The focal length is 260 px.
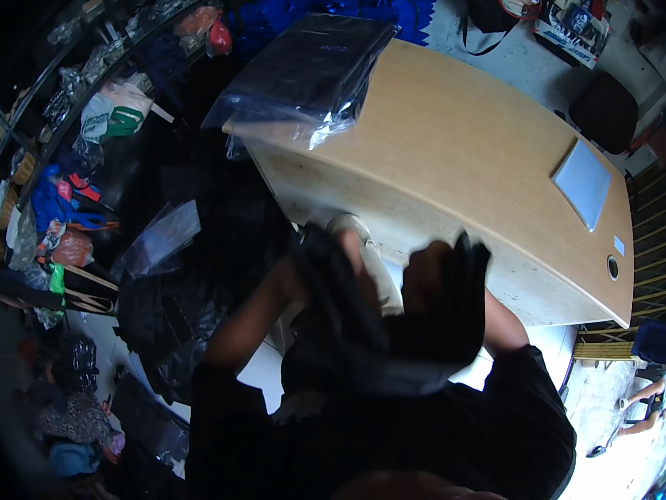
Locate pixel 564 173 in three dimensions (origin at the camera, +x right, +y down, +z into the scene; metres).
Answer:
(0.585, -0.208, 0.433)

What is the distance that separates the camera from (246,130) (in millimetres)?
508

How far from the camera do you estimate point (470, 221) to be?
42.3 centimetres

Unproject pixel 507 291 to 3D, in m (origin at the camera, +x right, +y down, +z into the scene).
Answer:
(0.549, 0.127, 0.670)

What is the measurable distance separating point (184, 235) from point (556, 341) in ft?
6.676

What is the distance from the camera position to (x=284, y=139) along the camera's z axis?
48.7 centimetres

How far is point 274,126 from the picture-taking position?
18.87 inches

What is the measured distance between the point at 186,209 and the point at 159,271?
0.303 meters

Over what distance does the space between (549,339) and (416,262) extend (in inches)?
59.36

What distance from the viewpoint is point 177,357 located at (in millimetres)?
922

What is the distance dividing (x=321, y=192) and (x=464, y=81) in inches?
21.59

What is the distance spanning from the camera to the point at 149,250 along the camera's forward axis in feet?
3.137

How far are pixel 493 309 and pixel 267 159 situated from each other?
0.595 m

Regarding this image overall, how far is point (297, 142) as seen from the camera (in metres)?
0.482

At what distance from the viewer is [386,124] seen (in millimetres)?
489

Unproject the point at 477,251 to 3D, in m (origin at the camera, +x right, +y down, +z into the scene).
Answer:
(0.105, 0.000, 0.166)

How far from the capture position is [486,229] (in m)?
0.417
